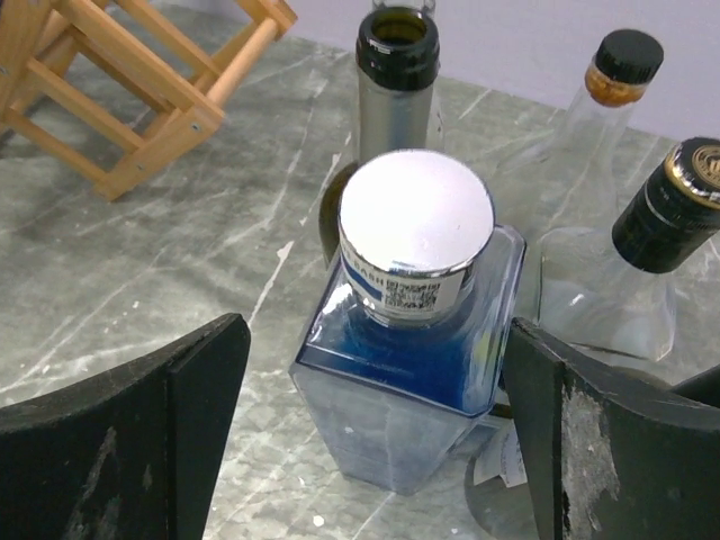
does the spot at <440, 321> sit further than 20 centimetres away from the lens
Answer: No
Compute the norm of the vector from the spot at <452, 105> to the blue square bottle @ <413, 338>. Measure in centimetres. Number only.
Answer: 47.2
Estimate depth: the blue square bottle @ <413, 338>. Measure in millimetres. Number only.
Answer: 133
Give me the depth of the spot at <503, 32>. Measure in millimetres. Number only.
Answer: 505
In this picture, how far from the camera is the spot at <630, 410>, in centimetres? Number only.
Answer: 7.1
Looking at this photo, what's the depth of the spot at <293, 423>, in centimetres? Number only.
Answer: 38.5
